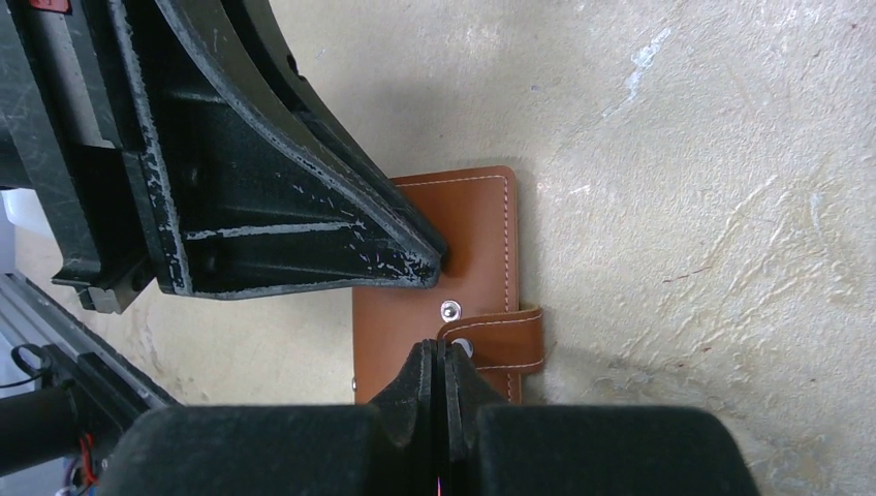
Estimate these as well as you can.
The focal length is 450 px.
The left/right displacement of the brown leather card holder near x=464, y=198 relative to the tool tip is 9 millimetres right.
In the pointing direction, the distance still to close between the jaws and the brown leather card holder is 46 millimetres.
